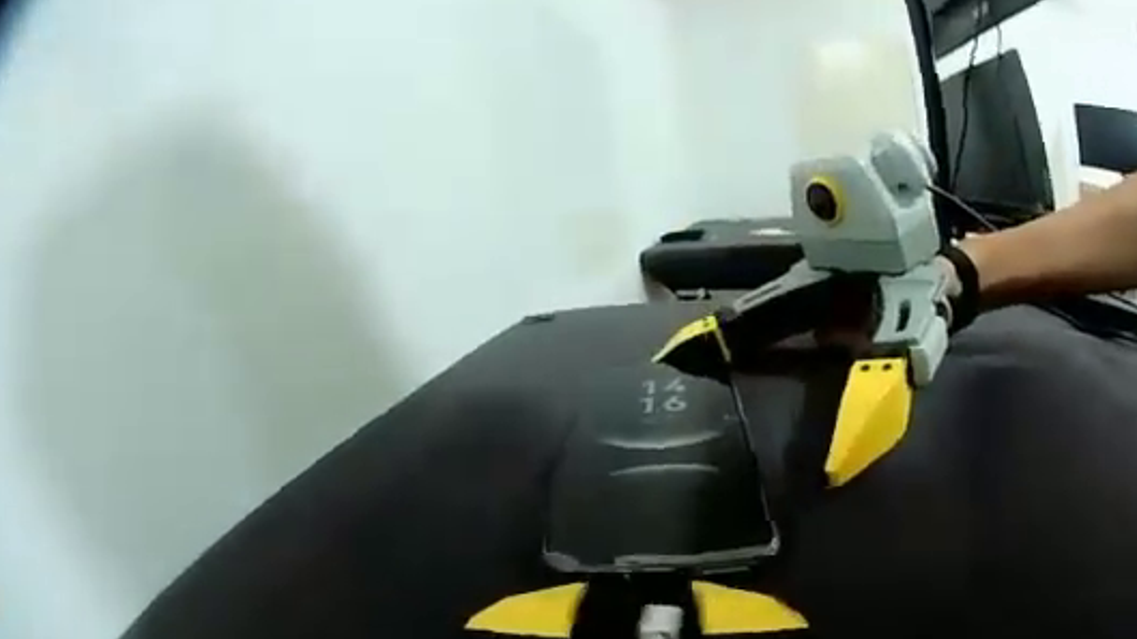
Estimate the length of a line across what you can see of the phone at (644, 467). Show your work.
Physical size ~ 8.1 cm
Endpoints: (557, 467), (757, 467)
Apparent size = 757 - 557 = 200 px
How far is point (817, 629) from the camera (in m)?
0.102
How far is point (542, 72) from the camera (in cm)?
49.6
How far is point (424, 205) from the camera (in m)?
0.321
